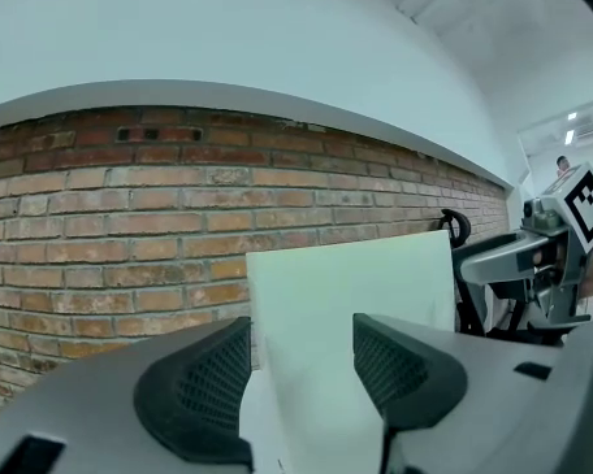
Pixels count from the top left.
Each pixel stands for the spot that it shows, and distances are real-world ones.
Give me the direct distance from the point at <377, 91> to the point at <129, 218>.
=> Estimated: 83.5 cm.
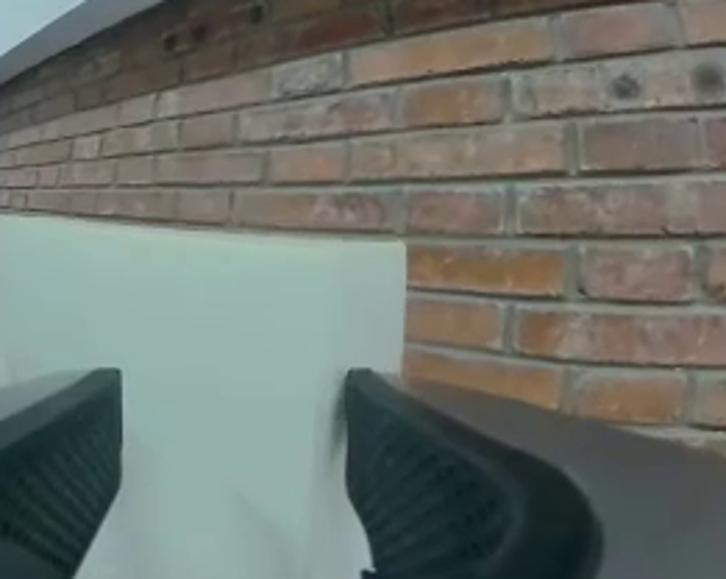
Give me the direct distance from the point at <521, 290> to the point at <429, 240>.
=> Estimated: 10.8 cm.
